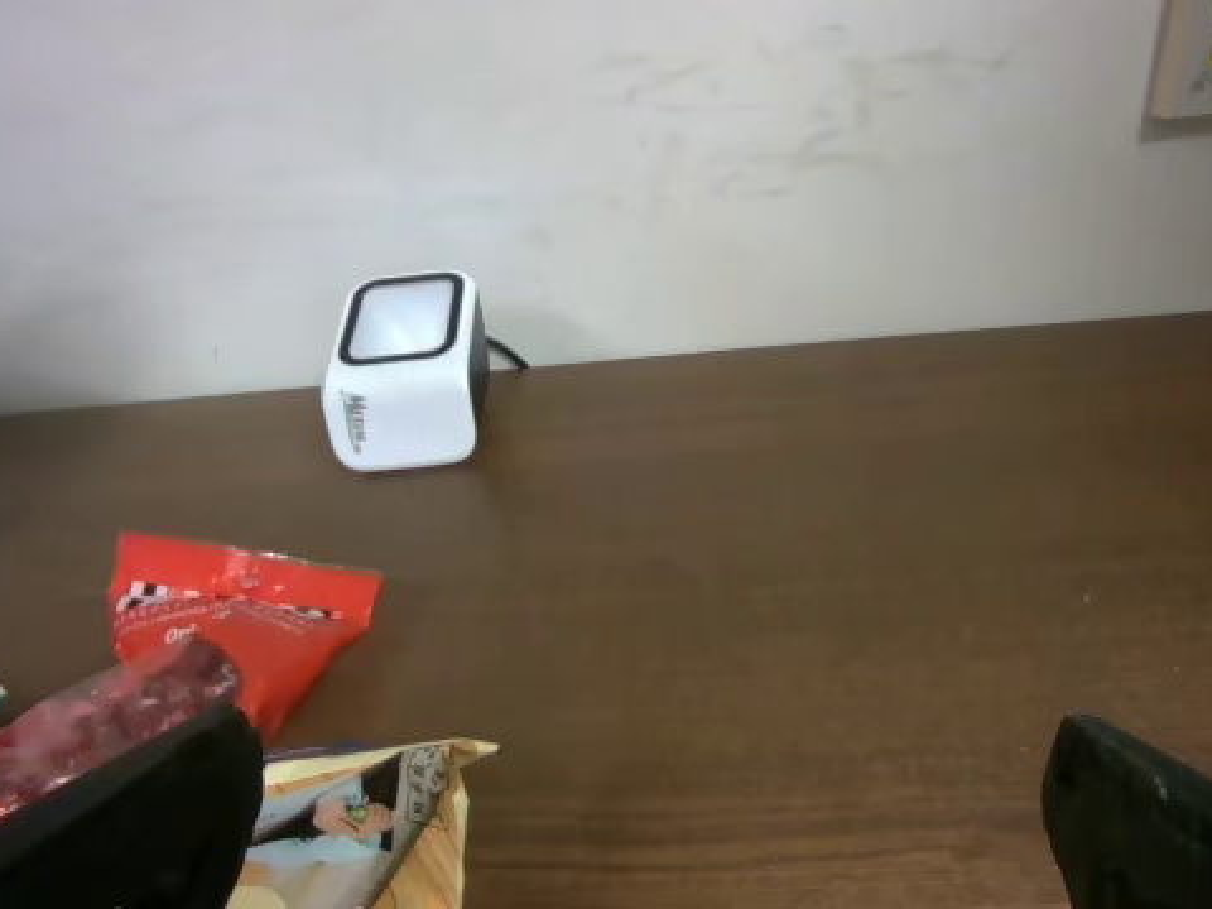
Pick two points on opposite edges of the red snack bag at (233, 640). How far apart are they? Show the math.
True size ≈ 9.4 cm
Edge pixels: (109, 618), (330, 658)
Size in the image = √((330 − 109)² + (658 − 618)²) = 225 px
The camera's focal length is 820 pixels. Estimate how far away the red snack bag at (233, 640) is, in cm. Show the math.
Depth = focal length × true size / size in the image = 820 × 9.4 / 225 = 34.3 cm
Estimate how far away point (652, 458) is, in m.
0.497
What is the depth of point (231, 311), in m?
0.623
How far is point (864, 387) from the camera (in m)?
0.555
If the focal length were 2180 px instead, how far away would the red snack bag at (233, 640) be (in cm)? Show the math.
Depth = focal length × true size / size in the image = 2180 × 9.4 / 225 = 91.1 cm
